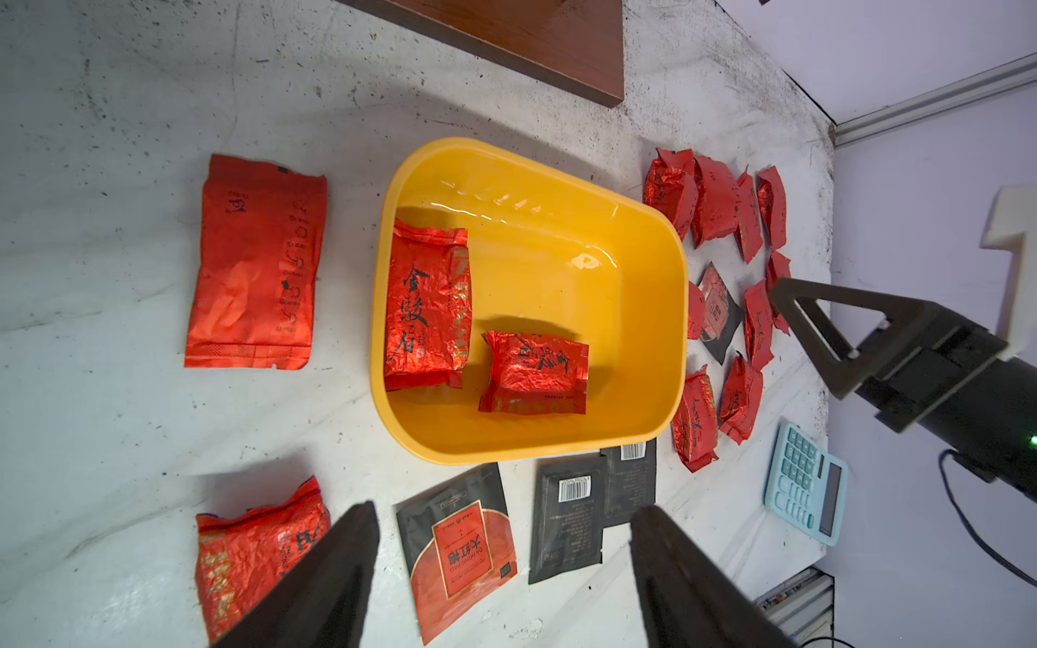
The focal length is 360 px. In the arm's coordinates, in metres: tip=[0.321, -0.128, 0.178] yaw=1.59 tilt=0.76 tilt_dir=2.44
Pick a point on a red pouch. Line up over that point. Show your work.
Red pouch: pixel (264, 206)
Going straight down, the gripper lands at: (405, 446)
Offset right in the picture ≈ -0.063 m
Offset up in the picture ≈ 0.113 m
Picture right, in the arm's axes = (cos(yaw), sin(yaw)) = (cos(1.59), sin(1.59)) = (-0.019, 1.000)
Picture up, in the arm's axes = (-sin(yaw), cos(yaw)) = (-1.000, -0.019)
Move = offset right · picture right + offset up · picture up = -0.063 · (-0.019, 1.000) + 0.113 · (-1.000, -0.019) = (-0.112, -0.065) m
Target = tip + move = (0.321, -0.128) + (-0.112, -0.065) = (0.209, -0.193) m
Length of the move = √((-0.112)² + (-0.065)²) = 0.129 m
Lined up already (within 0.02 m)? 0.129 ≥ 0.02, so no
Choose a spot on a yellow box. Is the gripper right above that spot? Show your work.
Yellow box: pixel (578, 255)
Going straight down, the gripper lands at: (405, 446)
Offset right in the picture ≈ 0.165 m
Offset up in the picture ≈ 0.120 m
Picture right, in the arm's axes = (cos(yaw), sin(yaw)) = (cos(1.59), sin(1.59)) = (-0.019, 1.000)
Picture up, in the arm's axes = (-sin(yaw), cos(yaw)) = (-1.000, -0.019)
Move = offset right · picture right + offset up · picture up = 0.165 · (-0.019, 1.000) + 0.120 · (-1.000, -0.019) = (-0.123, 0.163) m
Target = tip + move = (0.321, -0.128) + (-0.123, 0.163) = (0.198, 0.035) m
Length of the move = √((-0.123)² + 0.163²) = 0.204 m
Lined up (within 0.02 m)? 0.204 ≥ 0.02, so no
